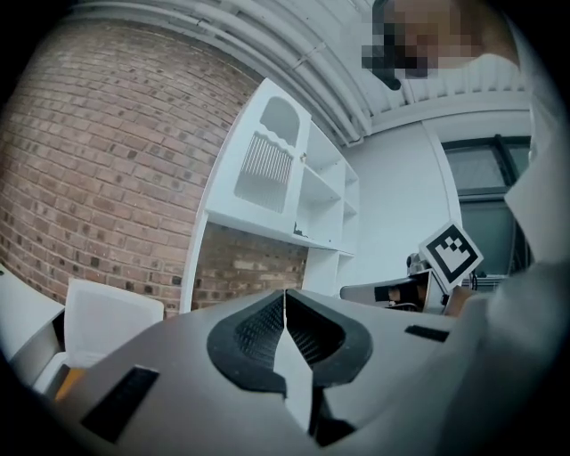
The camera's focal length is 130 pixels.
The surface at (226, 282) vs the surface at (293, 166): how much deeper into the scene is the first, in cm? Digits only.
13.6
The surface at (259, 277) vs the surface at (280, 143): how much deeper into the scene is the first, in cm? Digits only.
30.7
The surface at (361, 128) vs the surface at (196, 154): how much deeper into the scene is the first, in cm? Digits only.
66.4
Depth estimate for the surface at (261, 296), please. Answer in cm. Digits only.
9.5
